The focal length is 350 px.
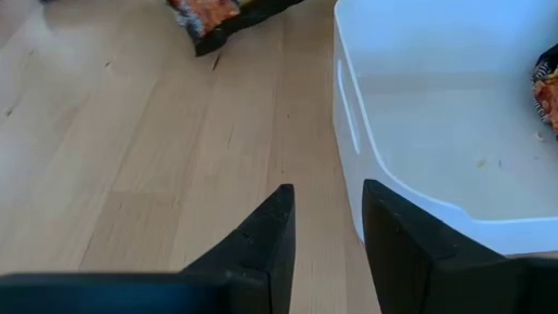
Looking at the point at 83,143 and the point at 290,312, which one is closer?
the point at 290,312

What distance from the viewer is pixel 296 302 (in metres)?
0.175

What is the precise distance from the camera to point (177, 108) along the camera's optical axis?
253mm

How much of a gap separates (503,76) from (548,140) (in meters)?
0.056

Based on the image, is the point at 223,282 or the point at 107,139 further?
the point at 107,139

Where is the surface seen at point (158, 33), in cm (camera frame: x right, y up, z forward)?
(-10.5, 10.8, 30.6)

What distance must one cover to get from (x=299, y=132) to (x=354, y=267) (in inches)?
3.74

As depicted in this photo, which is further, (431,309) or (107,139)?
(107,139)

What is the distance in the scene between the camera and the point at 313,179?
0.711 feet

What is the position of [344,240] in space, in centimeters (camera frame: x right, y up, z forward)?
(3.5, -4.5, 19.3)

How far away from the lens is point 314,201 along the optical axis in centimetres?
20.7

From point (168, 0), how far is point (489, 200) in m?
0.275

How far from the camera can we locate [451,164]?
0.721 ft

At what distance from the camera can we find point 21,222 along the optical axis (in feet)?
0.657

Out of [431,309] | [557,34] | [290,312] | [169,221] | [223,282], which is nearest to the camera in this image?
[223,282]

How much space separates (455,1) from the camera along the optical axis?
206 mm

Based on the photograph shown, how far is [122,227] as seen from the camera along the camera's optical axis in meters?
0.198

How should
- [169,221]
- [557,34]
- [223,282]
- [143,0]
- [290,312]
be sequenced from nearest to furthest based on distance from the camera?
[223,282] < [290,312] < [169,221] < [557,34] < [143,0]

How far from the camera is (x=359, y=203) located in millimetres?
187

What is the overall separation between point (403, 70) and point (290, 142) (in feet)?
0.315

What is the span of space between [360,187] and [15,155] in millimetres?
216

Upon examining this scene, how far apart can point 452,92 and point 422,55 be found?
0.138ft

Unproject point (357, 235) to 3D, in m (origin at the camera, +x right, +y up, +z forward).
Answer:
(0.043, -0.043, 0.195)
